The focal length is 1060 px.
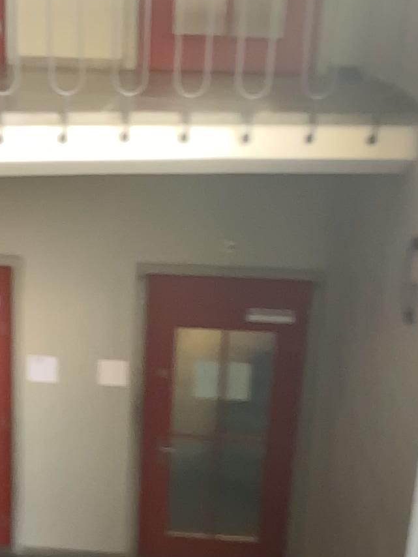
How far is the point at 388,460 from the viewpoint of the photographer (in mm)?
4972

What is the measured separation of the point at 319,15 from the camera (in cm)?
491

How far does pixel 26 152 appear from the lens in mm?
4582

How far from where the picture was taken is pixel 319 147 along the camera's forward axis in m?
4.91

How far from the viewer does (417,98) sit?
15.4 ft

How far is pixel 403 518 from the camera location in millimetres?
4688

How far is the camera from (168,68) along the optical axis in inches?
187
